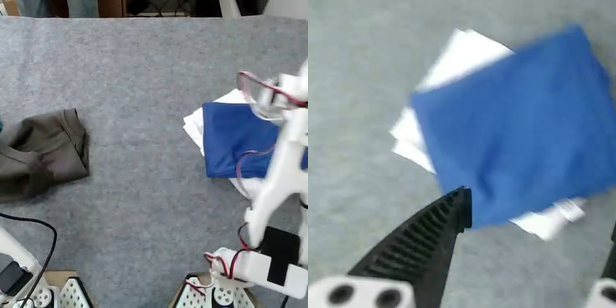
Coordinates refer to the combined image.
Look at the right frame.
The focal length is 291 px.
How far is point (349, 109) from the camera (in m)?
0.312
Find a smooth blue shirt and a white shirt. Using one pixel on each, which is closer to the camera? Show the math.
Smooth blue shirt: pixel (524, 122), depth: about 25.4 cm
White shirt: pixel (447, 54), depth: about 28.9 cm
Compare the depths: 25.4 < 28.9
Answer: smooth blue shirt
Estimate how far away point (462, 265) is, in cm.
30.0
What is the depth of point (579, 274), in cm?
28.3
